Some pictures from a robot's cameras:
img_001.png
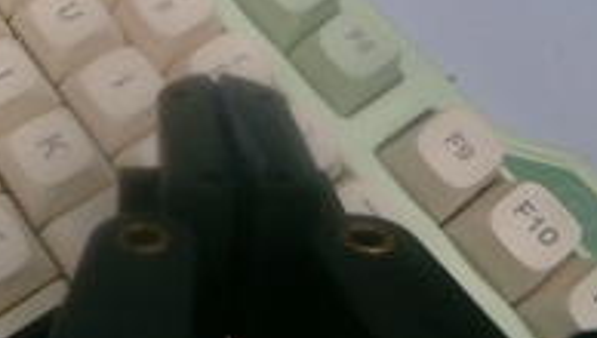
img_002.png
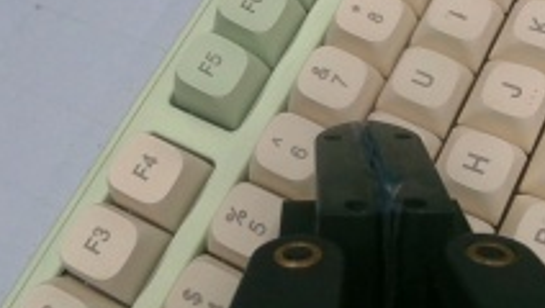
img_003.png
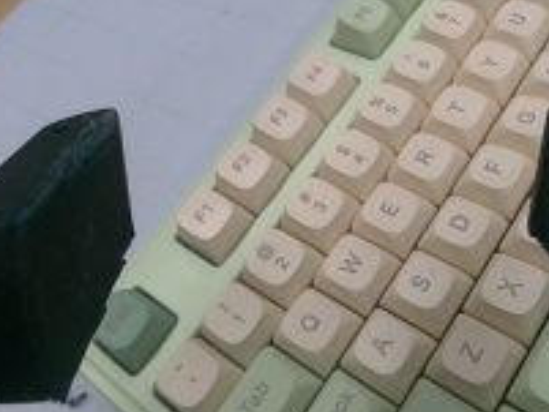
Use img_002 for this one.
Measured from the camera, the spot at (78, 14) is 0.209 metres away.
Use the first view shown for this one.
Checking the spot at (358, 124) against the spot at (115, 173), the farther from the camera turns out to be the spot at (358, 124).
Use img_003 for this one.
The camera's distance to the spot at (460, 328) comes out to 0.140 metres.
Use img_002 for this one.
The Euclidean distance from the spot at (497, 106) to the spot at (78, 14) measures 0.152 metres.
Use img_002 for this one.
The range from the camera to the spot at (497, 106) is 0.119 metres.
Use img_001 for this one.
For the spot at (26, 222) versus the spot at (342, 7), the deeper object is the spot at (342, 7).
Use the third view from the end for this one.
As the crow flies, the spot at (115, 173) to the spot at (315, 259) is 0.057 metres.
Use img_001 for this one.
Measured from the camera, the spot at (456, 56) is 0.209 metres away.
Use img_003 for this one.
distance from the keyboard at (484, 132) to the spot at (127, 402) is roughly 0.125 metres
